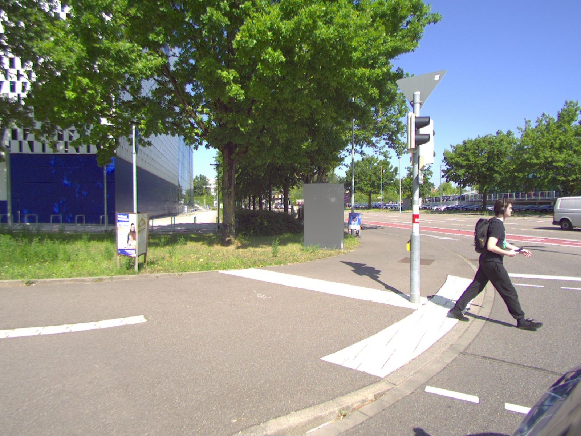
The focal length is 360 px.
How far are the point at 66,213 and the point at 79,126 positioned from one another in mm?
15014

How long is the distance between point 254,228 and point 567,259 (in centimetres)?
1289

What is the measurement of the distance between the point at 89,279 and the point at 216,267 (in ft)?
9.06

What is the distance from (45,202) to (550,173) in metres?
52.1

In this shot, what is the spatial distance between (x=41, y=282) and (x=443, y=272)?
8627mm

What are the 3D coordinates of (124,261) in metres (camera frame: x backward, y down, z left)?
(-8.51, 1.01, 4.03)

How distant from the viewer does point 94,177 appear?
24.1 meters

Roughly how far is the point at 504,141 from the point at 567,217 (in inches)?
1191

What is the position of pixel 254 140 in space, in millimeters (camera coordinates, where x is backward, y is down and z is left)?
(-12146, -2537, 1255)

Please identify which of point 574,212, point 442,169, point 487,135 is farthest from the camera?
point 442,169

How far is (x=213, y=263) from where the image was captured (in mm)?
8609

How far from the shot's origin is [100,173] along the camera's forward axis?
948 inches

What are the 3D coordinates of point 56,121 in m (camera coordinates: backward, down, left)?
(-12.12, -3.24, 8.22)

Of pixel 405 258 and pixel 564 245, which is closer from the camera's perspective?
pixel 405 258

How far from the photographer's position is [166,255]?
10.7 m

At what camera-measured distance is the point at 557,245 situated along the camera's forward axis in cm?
1508

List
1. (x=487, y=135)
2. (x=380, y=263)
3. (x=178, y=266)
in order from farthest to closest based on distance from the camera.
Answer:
1. (x=487, y=135)
2. (x=380, y=263)
3. (x=178, y=266)

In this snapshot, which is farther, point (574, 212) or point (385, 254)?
point (574, 212)

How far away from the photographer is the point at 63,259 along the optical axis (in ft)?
30.2

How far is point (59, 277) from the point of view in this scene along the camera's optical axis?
20.8ft

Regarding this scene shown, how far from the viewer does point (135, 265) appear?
8.04 metres

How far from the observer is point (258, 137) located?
12.8m

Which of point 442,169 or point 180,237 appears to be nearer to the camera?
point 180,237
